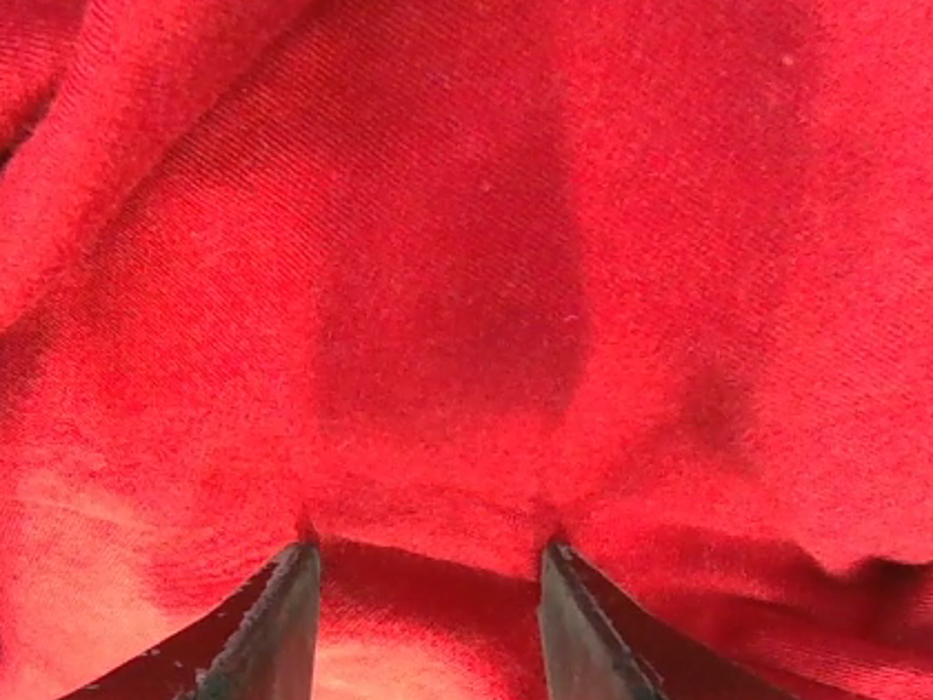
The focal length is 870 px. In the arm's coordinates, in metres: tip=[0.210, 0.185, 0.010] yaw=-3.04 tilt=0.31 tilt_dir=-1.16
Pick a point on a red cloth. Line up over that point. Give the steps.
Red cloth: at (156, 243)
Spot straight below the gripper: (425, 566)
Offset right in the image ≈ -0.032 m
Offset up in the image ≈ 0.061 m
Image right, in the arm's axes = (cos(yaw), sin(yaw)) = (cos(-3.04), sin(-3.04)) = (-0.995, -0.101)
Image up, in the arm's axes = (-sin(yaw), cos(yaw)) = (0.101, -0.995)
Move = offset right × image right + offset up × image up = -0.032 × (-0.995, -0.101) + 0.061 × (0.101, -0.995) = (0.038, -0.057) m
Goal = tip + move = (0.210, 0.185) + (0.038, -0.057) = (0.248, 0.128) m
Length of the move = √(0.038² + (-0.057)²) = 0.069 m
Already lined up (within 0.02 m)? 0.069 ≥ 0.02, so no
